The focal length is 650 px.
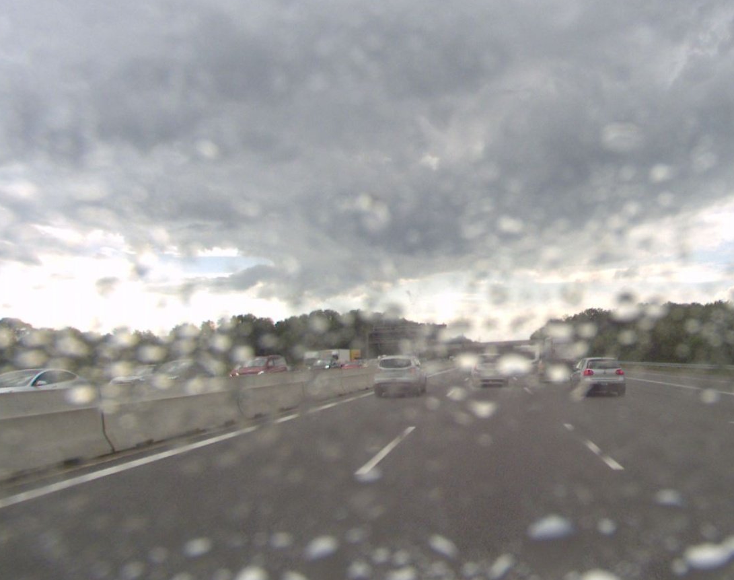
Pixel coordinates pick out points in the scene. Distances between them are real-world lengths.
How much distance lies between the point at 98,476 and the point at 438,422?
7.91 metres

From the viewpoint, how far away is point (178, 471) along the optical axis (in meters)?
9.54

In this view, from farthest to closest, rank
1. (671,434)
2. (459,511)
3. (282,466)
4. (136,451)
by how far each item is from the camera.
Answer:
(136,451) > (671,434) > (282,466) > (459,511)

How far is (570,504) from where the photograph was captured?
6.31 metres

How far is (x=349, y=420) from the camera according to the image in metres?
16.5

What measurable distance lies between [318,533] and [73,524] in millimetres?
2480

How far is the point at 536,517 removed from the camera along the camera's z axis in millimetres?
5817

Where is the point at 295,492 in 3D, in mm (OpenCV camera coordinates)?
(-789, 2362, 7715)

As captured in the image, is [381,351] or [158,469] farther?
[381,351]

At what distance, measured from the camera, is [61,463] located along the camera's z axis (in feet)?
34.6

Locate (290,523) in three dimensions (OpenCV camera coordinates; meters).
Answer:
(-0.68, 2.17, 6.14)

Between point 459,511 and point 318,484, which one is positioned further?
point 318,484

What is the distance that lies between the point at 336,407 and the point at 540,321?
1858 inches

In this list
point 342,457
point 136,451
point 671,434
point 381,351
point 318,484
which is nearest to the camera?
point 318,484

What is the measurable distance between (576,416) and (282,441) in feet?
24.1

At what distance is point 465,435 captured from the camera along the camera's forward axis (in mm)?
12448

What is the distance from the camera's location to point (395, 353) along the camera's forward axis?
2443 cm

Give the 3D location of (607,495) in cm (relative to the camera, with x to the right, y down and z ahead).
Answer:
(261, 219, 655)

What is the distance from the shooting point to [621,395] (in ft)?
73.5

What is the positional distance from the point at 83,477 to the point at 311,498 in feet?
12.1

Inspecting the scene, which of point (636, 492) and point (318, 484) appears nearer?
point (636, 492)

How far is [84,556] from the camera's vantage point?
5.42 meters

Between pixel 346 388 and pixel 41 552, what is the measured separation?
24606mm
